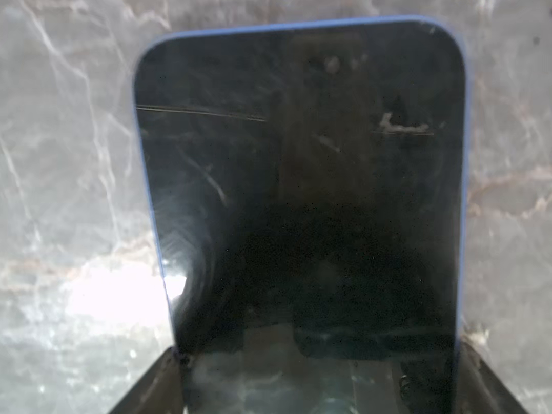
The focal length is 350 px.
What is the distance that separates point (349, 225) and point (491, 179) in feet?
0.124

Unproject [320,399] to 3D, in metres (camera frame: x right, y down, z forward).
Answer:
(0.012, 0.046, 0.095)

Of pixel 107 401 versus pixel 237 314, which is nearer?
pixel 237 314

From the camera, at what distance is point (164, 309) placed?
10.3cm

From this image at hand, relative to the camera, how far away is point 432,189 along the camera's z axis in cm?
7.5

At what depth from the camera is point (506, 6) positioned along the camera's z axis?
69 mm

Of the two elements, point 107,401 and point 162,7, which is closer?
point 162,7

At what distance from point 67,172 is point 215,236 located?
0.138 feet

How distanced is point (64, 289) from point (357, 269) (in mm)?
80

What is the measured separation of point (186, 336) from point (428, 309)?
6.0 cm

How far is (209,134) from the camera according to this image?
3.07 inches

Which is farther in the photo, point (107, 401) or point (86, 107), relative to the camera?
point (107, 401)

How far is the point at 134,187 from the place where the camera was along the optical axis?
0.093 metres

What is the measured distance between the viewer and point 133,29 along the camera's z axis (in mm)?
81

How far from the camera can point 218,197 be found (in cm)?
8.2

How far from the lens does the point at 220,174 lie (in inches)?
3.16

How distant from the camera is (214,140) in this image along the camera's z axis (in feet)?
0.257

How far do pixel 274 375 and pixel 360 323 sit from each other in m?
0.026

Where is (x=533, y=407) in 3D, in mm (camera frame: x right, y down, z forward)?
(75, 55, 100)

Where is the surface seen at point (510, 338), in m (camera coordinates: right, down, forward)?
(0.065, 0.034, 0.094)
